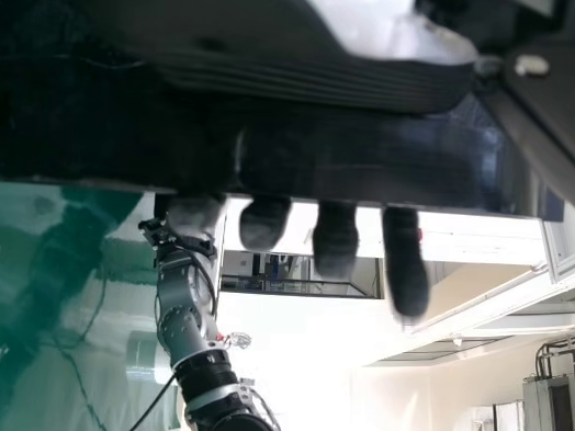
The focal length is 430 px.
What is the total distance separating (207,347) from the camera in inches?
13.34

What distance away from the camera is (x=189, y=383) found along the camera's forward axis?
319mm

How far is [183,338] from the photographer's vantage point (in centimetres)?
33.7

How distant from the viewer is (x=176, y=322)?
1.134ft

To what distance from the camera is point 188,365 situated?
0.33 m
